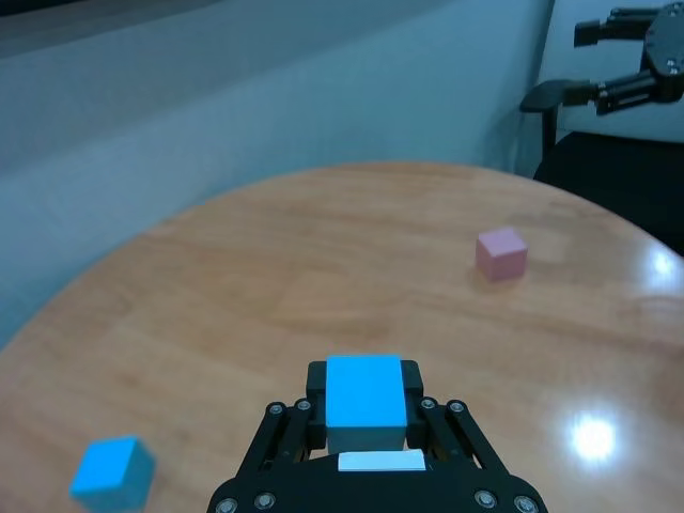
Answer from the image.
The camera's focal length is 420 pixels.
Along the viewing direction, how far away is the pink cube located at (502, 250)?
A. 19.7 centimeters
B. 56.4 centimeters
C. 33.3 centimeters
C
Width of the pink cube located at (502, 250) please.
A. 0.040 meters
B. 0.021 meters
A
